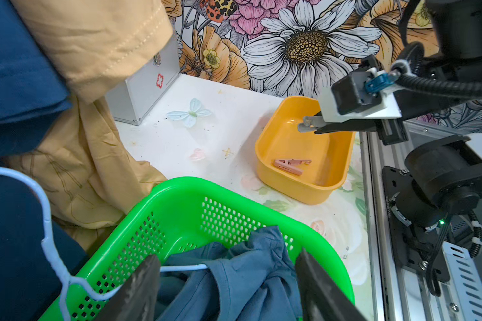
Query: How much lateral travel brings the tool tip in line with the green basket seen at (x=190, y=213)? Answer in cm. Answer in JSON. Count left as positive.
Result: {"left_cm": 6.2}
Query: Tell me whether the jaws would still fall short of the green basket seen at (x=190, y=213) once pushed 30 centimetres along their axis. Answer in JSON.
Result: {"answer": false}
